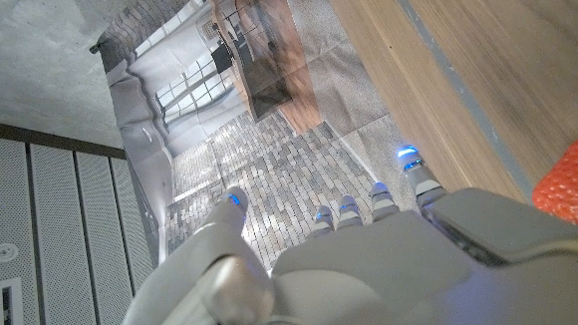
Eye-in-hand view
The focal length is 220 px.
Find the depth of the spot at (531, 85). A rough figure will do. -> About 15 cm
Say the depth of the spot at (126, 116). A rough figure will do. -> About 83 cm
Of the spot at (245, 13) and the spot at (149, 120), which sits deeper in the scene? -> The spot at (149, 120)
How far is the spot at (448, 42) from me, looking through this camera? A rough figure will do. -> About 22 cm
Give me the depth of the spot at (232, 110). A rough figure will do. -> About 67 cm
distance camera the spot at (260, 154)
A rough figure will do. -> About 63 cm
